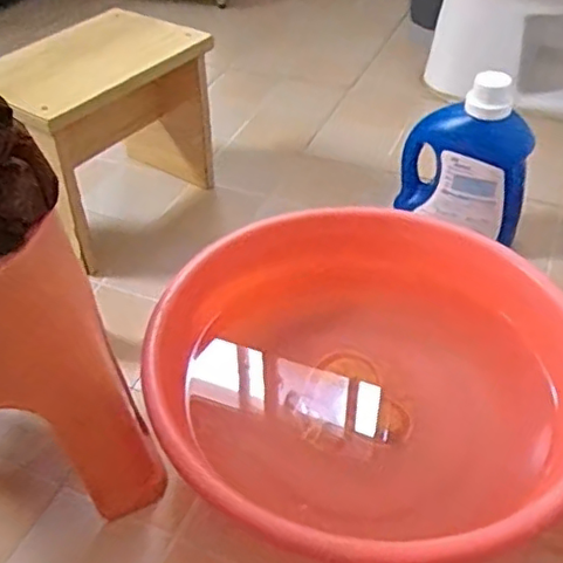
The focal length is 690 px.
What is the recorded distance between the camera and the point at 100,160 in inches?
45.15

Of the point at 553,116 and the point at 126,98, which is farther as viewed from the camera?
the point at 553,116

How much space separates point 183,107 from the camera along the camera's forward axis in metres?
1.126

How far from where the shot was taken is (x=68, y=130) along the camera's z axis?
0.846 meters

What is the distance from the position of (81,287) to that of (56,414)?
13.0cm

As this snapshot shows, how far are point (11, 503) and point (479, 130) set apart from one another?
75.0 cm

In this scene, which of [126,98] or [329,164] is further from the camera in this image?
[329,164]

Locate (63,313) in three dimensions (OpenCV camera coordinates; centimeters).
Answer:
(-20.3, 2.9, 62.8)

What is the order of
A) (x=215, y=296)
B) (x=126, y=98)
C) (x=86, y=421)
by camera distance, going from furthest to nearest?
(x=126, y=98) → (x=215, y=296) → (x=86, y=421)

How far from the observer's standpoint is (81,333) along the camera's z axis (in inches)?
25.90

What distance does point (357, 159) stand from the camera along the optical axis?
55.82 inches

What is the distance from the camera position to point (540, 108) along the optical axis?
4.612 ft

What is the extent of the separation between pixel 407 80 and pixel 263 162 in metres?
0.414

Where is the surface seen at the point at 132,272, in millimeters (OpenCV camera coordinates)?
(-234, -15, 1062)

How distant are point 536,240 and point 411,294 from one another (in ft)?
1.034

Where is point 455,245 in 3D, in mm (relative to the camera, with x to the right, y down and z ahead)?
(207, -44, 834)

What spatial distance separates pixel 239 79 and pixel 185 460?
1.256 metres

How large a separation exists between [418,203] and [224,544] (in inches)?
23.40

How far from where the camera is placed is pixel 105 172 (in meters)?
1.176

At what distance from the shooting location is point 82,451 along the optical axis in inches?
27.52

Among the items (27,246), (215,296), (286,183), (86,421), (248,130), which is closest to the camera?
(27,246)

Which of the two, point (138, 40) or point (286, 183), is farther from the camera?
point (286, 183)

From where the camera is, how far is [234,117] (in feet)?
5.145
